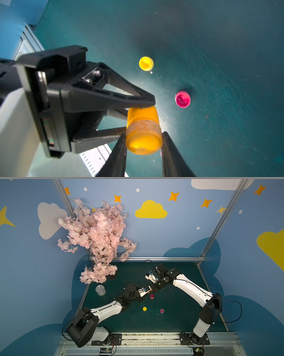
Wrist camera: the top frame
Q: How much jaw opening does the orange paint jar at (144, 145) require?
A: 3.3 cm
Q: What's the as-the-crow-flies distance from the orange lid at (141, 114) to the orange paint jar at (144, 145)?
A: 2.7 cm
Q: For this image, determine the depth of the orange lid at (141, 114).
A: 10.5 cm
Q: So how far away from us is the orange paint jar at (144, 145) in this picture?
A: 8.8 cm
